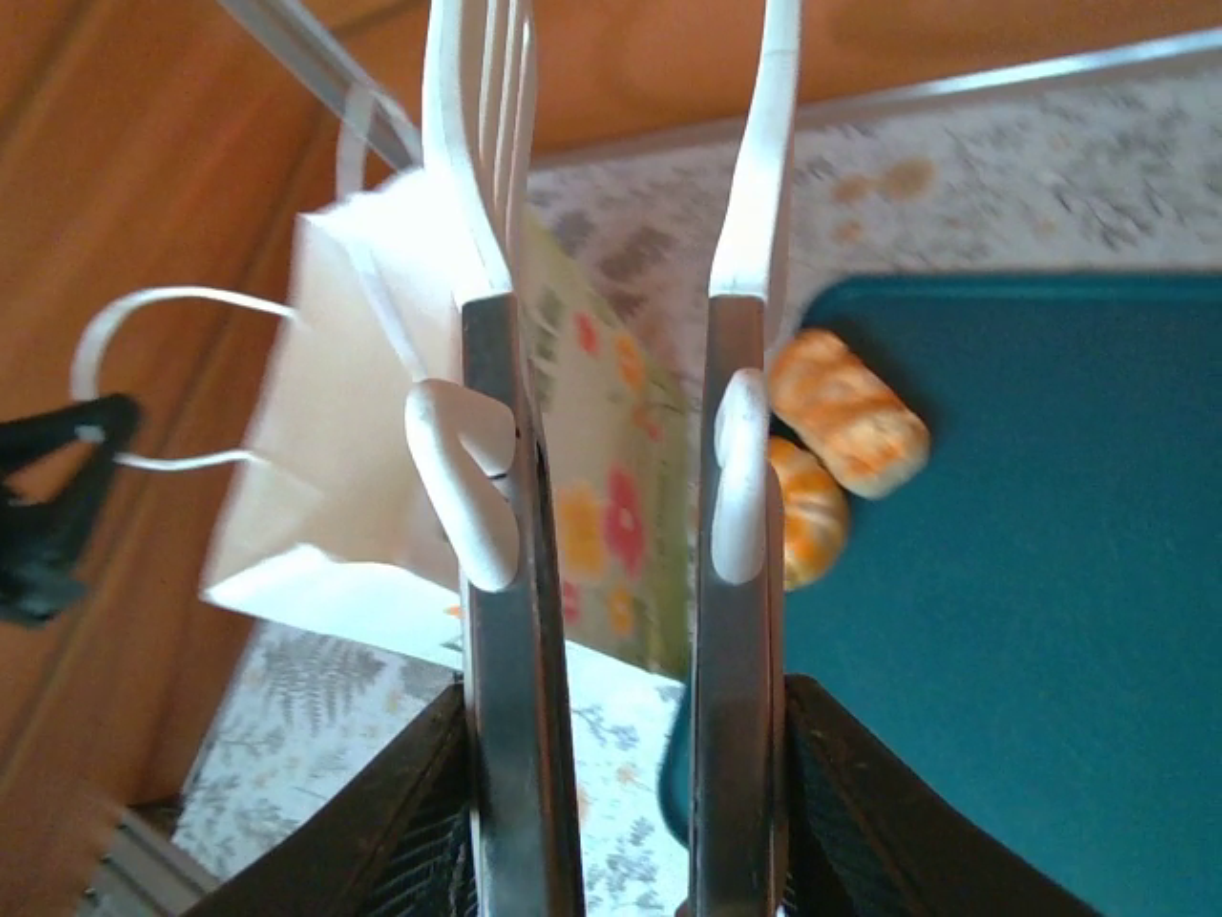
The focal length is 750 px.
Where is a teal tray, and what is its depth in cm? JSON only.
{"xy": [1016, 616], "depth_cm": 38.5}
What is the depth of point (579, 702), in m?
0.501
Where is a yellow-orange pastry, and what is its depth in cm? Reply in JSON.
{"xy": [812, 497], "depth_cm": 41.9}
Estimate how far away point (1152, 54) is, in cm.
47.8
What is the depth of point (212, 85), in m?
0.678
